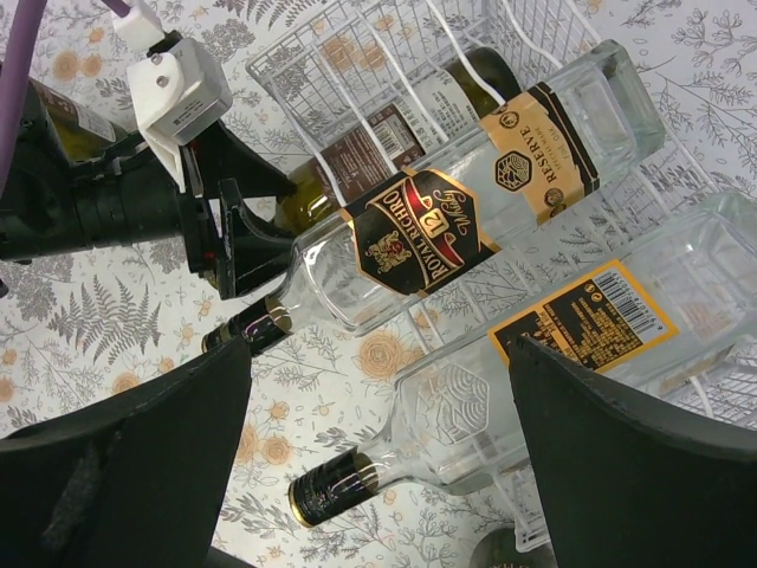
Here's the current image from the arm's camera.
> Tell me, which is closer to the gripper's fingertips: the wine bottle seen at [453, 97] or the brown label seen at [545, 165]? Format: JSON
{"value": "brown label"}
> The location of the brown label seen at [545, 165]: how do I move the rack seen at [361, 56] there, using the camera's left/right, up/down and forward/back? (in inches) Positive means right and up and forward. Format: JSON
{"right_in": 4.1, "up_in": -7.0, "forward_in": -9.7}
